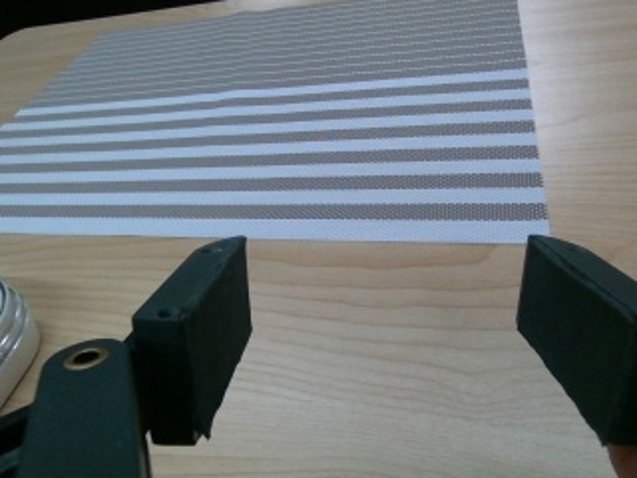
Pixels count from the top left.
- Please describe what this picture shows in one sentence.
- The picture shows the dark jaws of an open gripper above a light wood-grain table, with a grey and white striped mat lying ahead and part of a rounded, silvery object at the left edge.
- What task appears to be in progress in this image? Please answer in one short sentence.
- The task is not clear, as the gripper is open over a table and holds nothing.
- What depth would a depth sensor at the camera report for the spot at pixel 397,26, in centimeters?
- 35.9 centimeters
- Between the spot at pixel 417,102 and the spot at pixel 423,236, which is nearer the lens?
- the spot at pixel 423,236
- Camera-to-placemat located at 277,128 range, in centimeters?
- 30.4 centimeters
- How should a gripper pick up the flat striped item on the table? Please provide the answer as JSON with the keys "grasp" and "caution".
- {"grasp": "Pinch the item at an edge or corner, lifting it slightly from the table first.", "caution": "The item is thin and lies flat, so avoid pressing the jaws hard against the table."}
